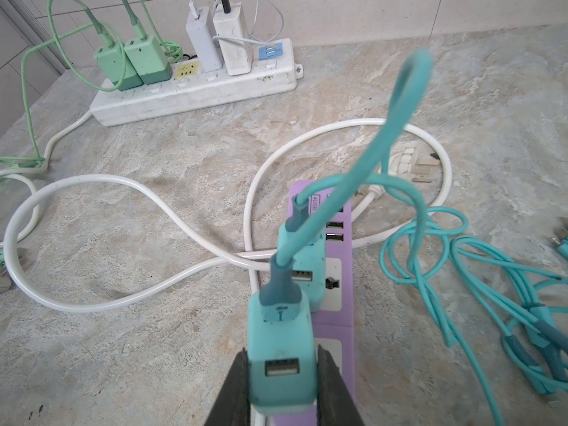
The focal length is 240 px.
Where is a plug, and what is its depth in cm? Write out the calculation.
Pixel: (281, 364)
Endpoints: (247, 336), (313, 335)
Apparent span = √((313 - 247)² + (336 - 335)²) = 66 px
True span ≈ 2.4 cm
Distance from the camera = focal length × true span / apparent span = 240 × 2.4 / 66 = 8.7 cm
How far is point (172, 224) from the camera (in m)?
0.260
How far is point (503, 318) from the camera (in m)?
0.171
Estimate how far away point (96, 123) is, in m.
0.384
